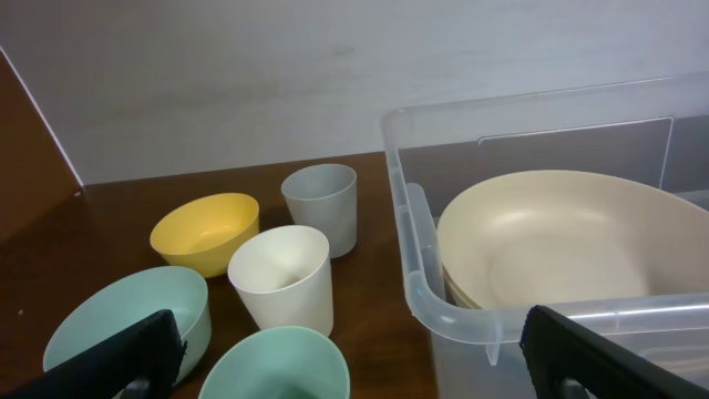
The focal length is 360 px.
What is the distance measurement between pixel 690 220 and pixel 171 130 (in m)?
0.678

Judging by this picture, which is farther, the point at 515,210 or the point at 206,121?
the point at 206,121

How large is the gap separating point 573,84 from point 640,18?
0.386 feet

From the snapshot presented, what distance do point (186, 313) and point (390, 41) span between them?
45.2 cm

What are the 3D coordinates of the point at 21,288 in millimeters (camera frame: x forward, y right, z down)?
(414, -389, 103)

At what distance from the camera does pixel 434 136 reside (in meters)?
0.349

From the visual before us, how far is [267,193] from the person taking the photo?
54.0 cm

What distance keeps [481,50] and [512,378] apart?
486 mm

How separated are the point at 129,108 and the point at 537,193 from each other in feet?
2.049

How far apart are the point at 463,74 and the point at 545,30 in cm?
13.0

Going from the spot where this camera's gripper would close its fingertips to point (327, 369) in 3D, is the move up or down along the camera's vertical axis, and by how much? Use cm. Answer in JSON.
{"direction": "down", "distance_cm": 6.0}

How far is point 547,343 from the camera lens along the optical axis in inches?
3.33

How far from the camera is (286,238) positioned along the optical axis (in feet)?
0.994

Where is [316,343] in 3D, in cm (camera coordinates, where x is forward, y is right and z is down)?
(20.1, -2.2, 8.0)

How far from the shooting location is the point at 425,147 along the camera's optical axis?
35.5cm

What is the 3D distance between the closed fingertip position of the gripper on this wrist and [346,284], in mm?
261

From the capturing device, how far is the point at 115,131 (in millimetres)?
614

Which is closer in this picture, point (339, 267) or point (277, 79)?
point (339, 267)

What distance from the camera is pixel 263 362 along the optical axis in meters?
0.210

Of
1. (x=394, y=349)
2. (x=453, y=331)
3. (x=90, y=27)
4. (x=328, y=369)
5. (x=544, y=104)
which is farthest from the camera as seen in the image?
(x=90, y=27)

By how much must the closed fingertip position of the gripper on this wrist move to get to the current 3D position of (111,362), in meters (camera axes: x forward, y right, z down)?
(-0.026, -0.047, -0.002)

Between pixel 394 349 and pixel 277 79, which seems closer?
pixel 394 349

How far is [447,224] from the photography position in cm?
30.9

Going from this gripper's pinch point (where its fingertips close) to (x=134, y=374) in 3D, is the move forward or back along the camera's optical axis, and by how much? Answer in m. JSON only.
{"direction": "back", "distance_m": 0.019}

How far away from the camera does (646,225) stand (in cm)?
29.7

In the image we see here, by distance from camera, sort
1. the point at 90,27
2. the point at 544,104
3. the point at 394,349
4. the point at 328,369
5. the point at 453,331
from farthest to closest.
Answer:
the point at 90,27, the point at 544,104, the point at 394,349, the point at 328,369, the point at 453,331

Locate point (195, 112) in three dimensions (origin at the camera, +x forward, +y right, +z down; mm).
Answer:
(596, -267, -146)
